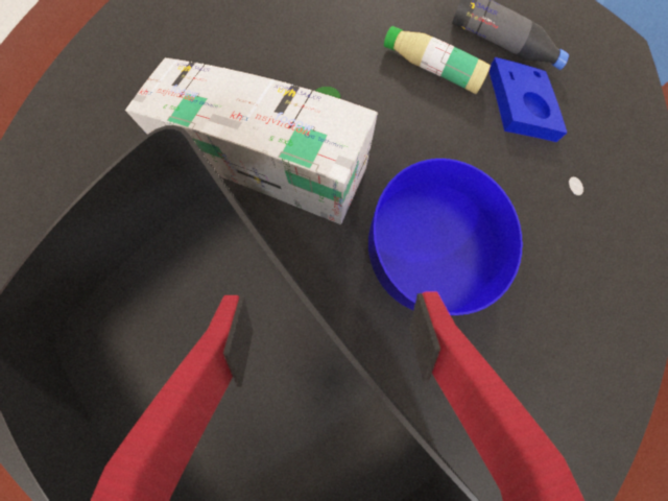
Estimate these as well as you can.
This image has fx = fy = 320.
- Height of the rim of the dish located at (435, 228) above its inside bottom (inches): 1.9
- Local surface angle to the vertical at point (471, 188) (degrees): 2
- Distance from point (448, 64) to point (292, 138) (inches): 9.1
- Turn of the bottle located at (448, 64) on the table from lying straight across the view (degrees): 28
